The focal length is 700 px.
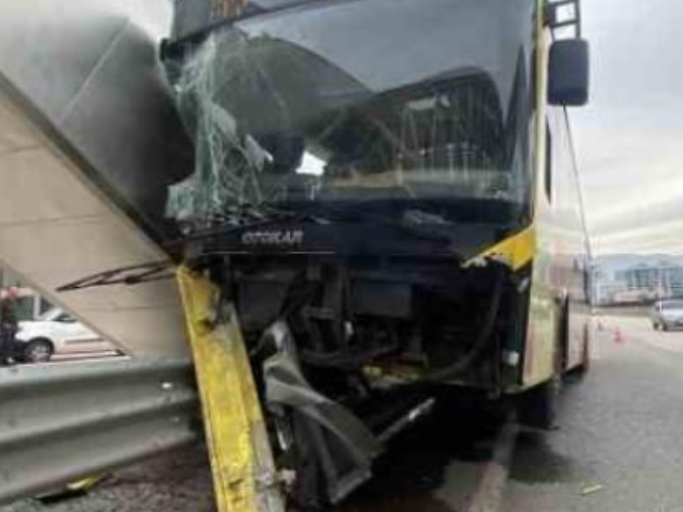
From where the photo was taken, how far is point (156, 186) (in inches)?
163

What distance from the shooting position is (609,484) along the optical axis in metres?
4.47

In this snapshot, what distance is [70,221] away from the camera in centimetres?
417

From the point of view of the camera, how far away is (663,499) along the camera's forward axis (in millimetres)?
4079

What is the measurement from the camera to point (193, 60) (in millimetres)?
4025

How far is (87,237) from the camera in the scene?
433cm

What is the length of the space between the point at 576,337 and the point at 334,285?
4.82m

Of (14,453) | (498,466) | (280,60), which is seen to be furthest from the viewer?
(498,466)

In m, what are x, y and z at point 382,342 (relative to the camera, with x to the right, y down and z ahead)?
(0.21, 0.45, 3.68)

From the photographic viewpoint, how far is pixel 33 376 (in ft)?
7.24

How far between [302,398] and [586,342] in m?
7.77

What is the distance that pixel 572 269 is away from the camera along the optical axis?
6.62m

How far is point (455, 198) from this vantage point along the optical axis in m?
3.37

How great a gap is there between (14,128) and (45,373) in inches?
65.2

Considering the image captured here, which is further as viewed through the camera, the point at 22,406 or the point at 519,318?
the point at 519,318

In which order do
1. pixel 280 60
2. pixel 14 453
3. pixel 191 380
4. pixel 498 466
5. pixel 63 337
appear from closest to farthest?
1. pixel 14 453
2. pixel 191 380
3. pixel 280 60
4. pixel 498 466
5. pixel 63 337

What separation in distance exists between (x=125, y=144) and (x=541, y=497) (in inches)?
125

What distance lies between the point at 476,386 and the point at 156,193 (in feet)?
6.99

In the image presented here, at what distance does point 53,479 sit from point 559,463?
3.88 meters

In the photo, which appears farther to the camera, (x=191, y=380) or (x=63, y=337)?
(x=63, y=337)

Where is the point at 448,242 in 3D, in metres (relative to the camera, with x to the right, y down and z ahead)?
(0.50, -0.06, 3.29)

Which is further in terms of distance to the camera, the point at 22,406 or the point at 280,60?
the point at 280,60

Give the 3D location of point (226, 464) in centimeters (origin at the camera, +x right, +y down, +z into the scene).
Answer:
(-49, 89, 301)
